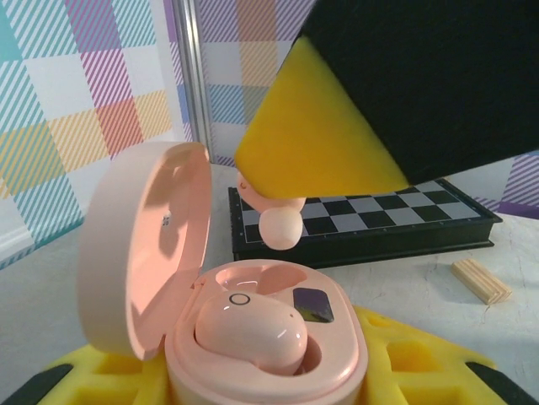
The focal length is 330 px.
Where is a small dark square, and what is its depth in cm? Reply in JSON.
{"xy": [321, 225], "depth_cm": 44.1}
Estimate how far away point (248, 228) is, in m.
0.45
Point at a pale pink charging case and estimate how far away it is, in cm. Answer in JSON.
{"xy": [130, 217], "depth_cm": 5.6}
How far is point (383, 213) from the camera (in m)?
0.46
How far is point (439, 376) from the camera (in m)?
0.06
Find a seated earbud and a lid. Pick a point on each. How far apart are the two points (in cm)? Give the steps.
Seated earbud: pixel (253, 328), depth ≈ 6.5 cm
Lid: pixel (116, 308), depth ≈ 5.6 cm
Gap across the image ≈ 2.4 cm
Depth gap = 6.5 − 5.6 = 0.9 cm
Distance = √(gap across the image² + depth gap²) = √(2.4² + 0.9²) = 2.6 cm
